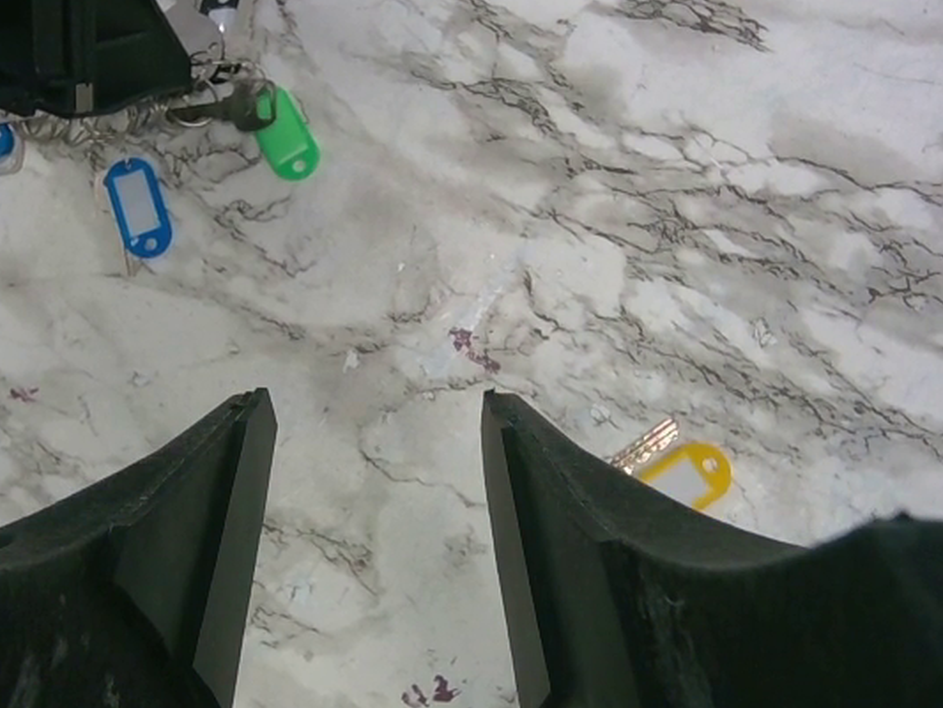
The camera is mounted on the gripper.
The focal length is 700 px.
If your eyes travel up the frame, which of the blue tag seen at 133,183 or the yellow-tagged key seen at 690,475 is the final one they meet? The blue tag
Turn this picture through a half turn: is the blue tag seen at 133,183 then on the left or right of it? Right
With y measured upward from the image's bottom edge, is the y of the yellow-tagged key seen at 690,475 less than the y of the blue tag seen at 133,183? Yes
